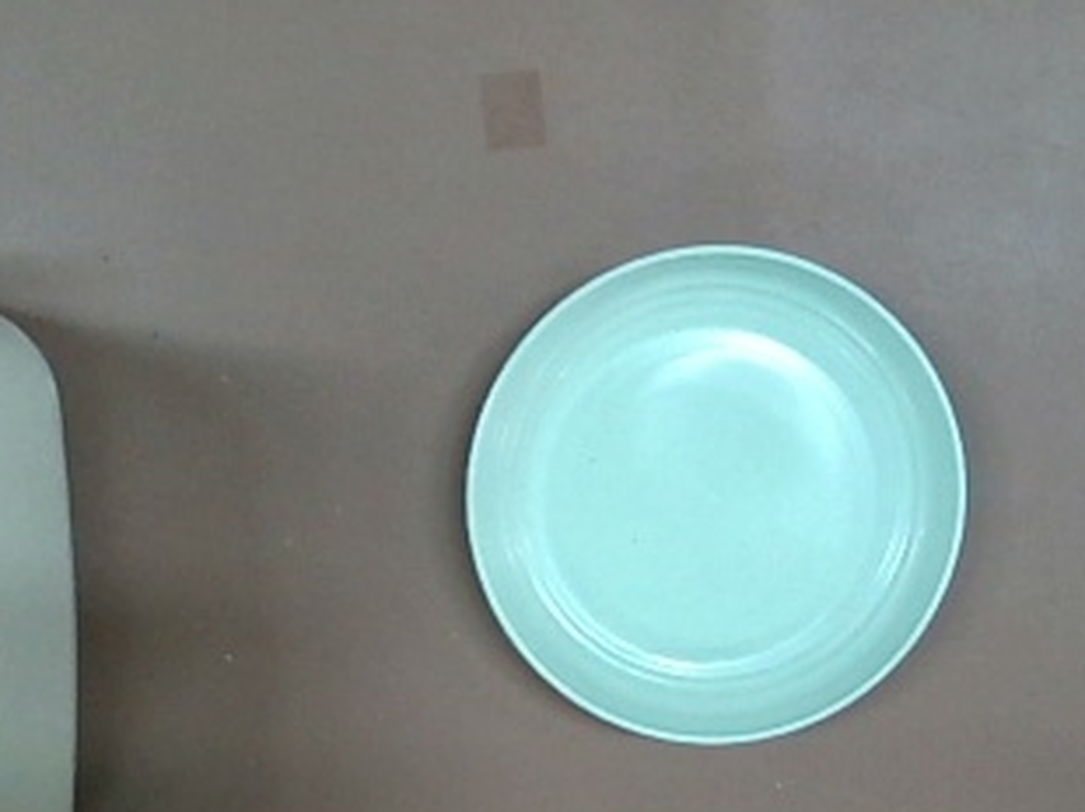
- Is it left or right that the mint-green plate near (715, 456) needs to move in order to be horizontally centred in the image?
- left
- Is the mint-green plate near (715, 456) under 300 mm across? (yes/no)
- yes
